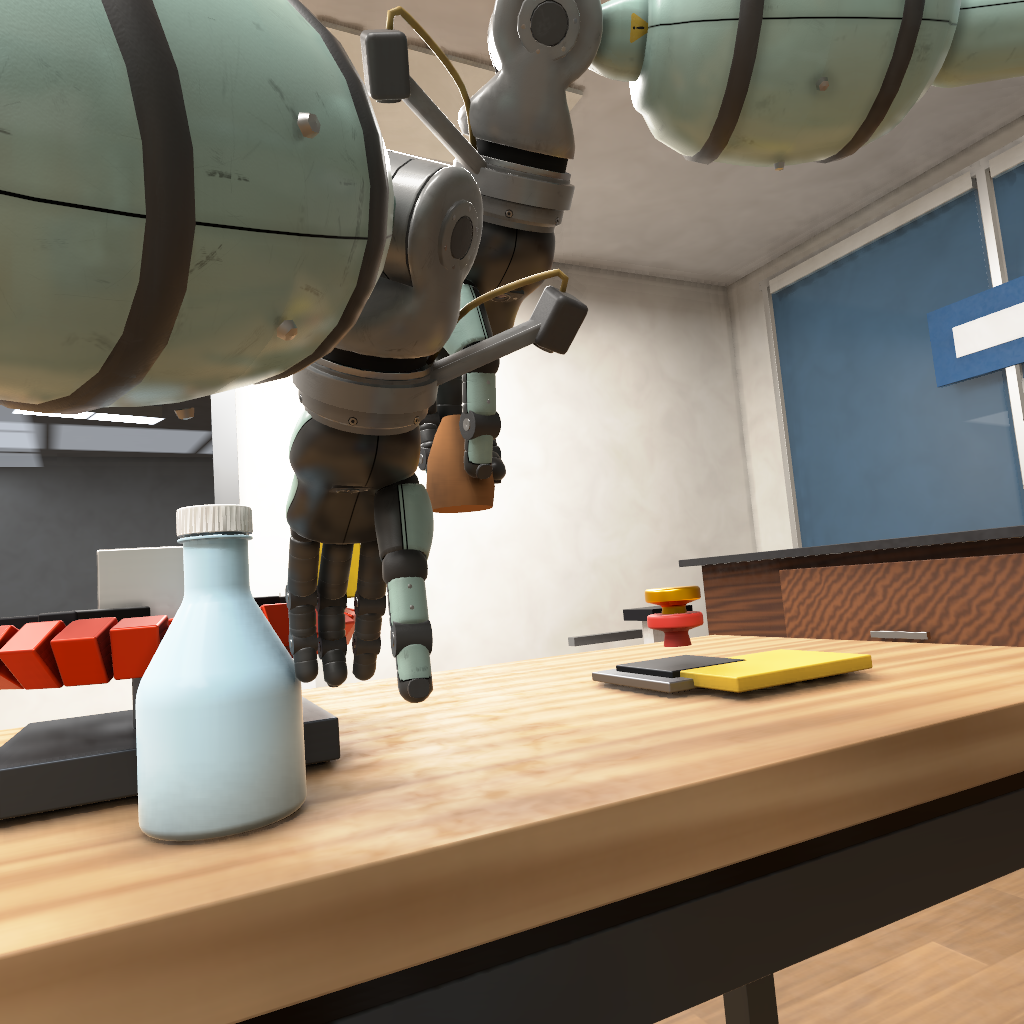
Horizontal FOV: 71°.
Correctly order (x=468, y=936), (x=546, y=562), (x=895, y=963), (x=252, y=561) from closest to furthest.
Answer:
1. (x=468, y=936)
2. (x=895, y=963)
3. (x=252, y=561)
4. (x=546, y=562)

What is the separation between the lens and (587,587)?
4987mm

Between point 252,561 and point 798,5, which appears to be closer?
point 798,5

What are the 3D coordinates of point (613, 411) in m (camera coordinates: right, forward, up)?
(0.746, 5.272, 0.738)

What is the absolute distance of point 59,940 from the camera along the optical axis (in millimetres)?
273

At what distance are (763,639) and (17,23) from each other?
117.9cm

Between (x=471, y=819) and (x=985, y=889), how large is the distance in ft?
7.071

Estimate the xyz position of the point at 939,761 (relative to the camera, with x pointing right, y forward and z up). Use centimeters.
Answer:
(29.7, 49.9, -17.3)

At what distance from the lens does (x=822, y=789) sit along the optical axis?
44.9 cm

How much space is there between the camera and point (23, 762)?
445 millimetres

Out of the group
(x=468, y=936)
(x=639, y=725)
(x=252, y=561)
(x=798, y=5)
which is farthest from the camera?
(x=252, y=561)

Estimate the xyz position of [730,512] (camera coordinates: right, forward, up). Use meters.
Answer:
(1.717, 5.640, -0.004)

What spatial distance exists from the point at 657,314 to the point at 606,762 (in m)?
5.481

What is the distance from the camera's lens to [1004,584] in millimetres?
2262

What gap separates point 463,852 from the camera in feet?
1.131

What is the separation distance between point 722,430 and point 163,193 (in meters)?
5.863

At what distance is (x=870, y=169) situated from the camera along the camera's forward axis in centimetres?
430.9

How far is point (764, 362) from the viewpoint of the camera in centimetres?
558.3

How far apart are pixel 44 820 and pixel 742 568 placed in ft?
10.546

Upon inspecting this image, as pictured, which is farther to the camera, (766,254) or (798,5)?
(766,254)

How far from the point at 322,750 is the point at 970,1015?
1.573 metres

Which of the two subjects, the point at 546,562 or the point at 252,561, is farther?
the point at 546,562

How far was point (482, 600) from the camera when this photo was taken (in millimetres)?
4633
